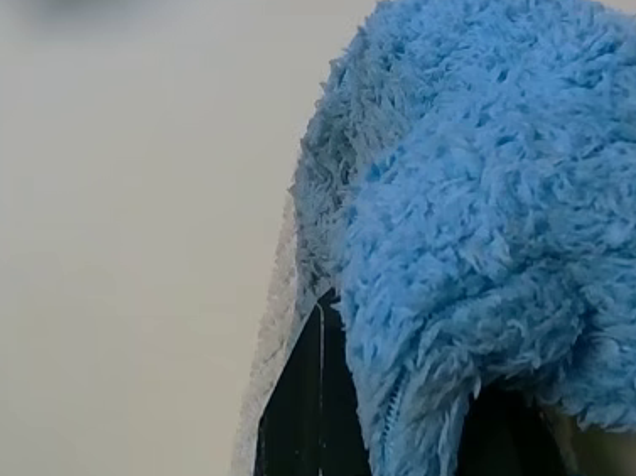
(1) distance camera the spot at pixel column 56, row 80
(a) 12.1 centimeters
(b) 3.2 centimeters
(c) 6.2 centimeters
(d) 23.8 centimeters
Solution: d
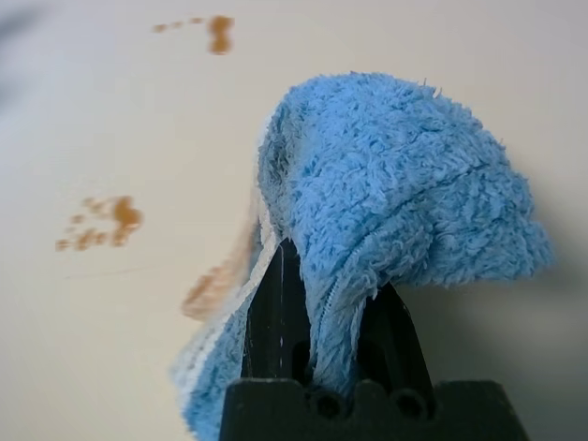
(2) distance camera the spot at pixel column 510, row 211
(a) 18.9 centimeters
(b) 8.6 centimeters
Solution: b
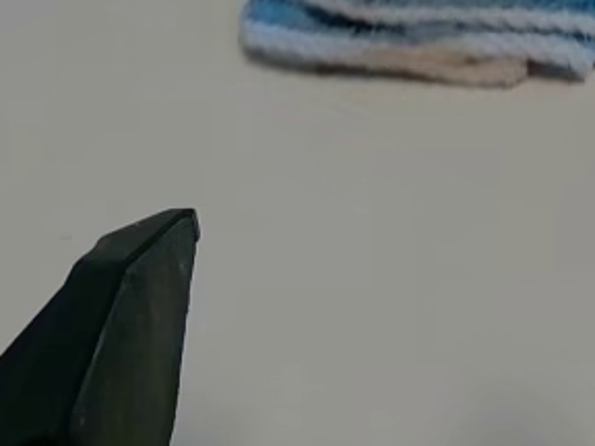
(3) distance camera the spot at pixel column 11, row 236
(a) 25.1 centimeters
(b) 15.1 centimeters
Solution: a
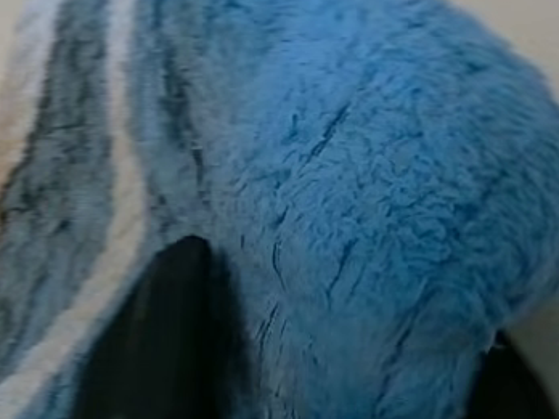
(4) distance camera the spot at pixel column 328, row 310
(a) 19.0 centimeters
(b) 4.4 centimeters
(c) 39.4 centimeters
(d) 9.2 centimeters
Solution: d
